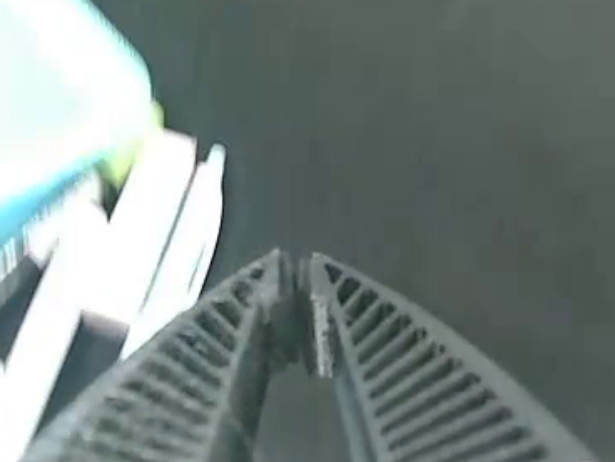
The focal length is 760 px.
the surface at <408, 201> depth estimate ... 10.8 inches
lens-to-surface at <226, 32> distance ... 11.5 inches
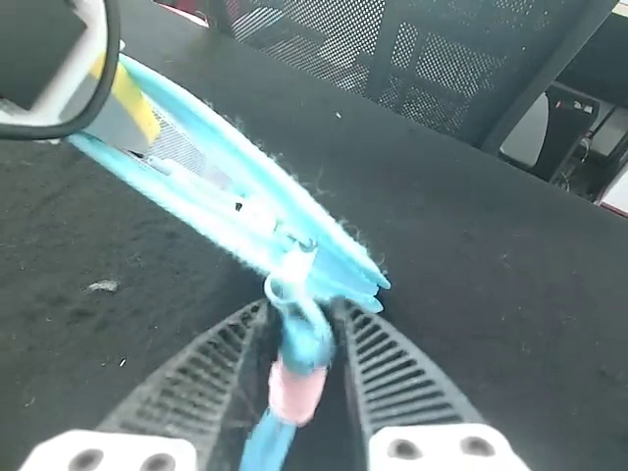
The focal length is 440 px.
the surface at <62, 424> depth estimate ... 8.9 inches
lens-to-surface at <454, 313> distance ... 12.2 inches
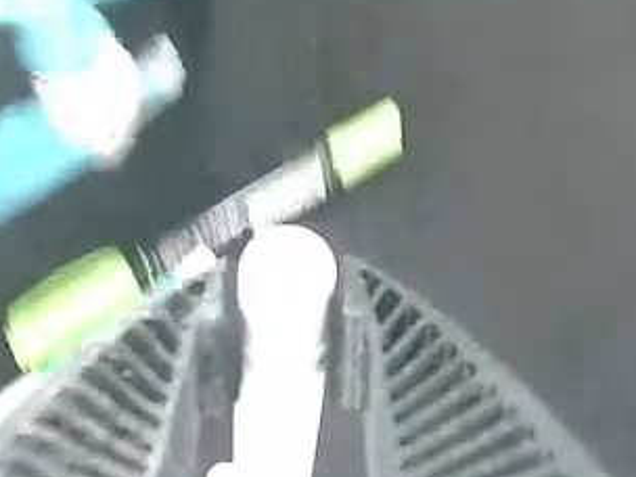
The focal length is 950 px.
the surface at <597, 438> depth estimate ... 12.8 inches
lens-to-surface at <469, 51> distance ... 12.9 inches
